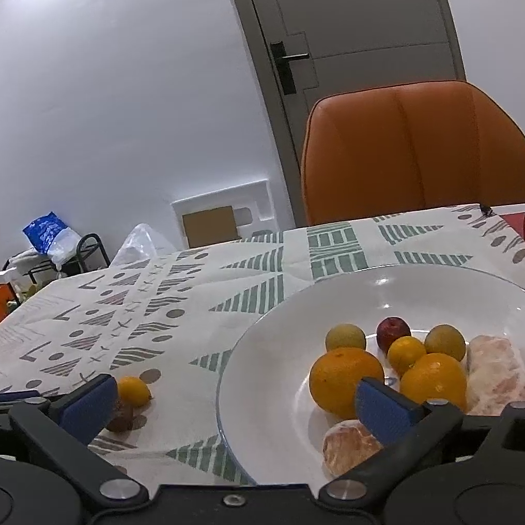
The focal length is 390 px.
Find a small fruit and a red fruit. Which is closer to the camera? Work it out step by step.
Small fruit: pixel (336, 372), depth ≈ 20.1 cm
Red fruit: pixel (394, 328), depth ≈ 23.6 cm
Compare the depths: 20.1 < 23.6
Answer: small fruit
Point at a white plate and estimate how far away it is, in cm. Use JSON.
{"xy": [270, 423], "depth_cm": 20.6}
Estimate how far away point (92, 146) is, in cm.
173.0
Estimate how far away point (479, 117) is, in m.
0.581
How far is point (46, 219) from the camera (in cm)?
188.2
